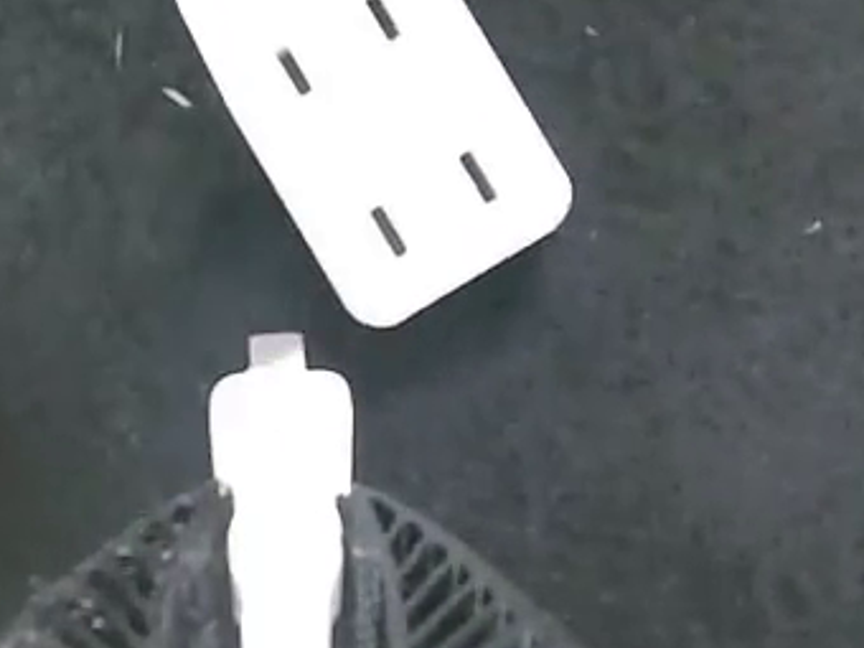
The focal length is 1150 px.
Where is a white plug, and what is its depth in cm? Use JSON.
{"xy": [283, 448], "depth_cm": 12.5}
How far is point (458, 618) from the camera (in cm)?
10.5
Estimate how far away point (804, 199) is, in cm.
15.2
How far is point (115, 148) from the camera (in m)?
0.152
